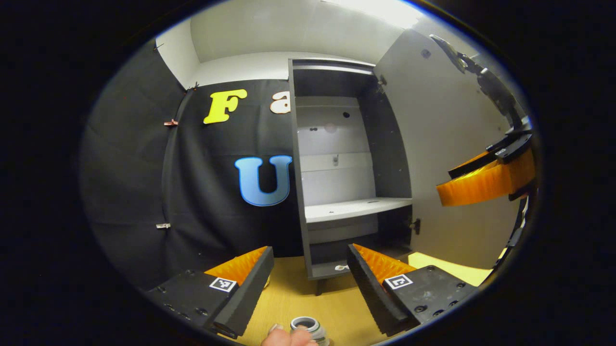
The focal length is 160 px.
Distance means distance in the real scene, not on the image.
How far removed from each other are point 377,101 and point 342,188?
471mm

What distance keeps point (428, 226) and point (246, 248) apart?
88.7 cm

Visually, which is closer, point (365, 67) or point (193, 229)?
point (365, 67)

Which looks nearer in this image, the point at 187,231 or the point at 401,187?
the point at 401,187

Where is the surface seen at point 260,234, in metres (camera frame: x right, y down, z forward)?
(-0.257, 0.378, 0.775)

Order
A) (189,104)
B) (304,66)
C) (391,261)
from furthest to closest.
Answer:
(189,104) > (304,66) > (391,261)

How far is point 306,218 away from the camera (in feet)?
1.215

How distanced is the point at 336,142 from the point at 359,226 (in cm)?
45.9

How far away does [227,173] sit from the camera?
791mm

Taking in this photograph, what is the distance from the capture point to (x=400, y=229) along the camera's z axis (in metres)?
0.465

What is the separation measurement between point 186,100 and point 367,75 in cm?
126.7

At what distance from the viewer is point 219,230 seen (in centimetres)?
73.6

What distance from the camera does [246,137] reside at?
846mm

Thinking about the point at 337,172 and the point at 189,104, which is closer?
the point at 337,172

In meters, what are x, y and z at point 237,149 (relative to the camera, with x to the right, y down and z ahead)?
(-0.403, -0.169, 0.822)

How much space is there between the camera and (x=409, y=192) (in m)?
0.433

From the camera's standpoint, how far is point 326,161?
685mm

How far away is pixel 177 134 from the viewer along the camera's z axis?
75.5 cm

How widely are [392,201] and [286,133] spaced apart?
72.1 centimetres

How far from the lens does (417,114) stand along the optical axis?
0.336 m

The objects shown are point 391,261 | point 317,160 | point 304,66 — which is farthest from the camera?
point 317,160

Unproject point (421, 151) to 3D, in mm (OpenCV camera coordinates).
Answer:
(338, -78, 353)

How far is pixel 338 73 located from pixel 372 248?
79.8cm
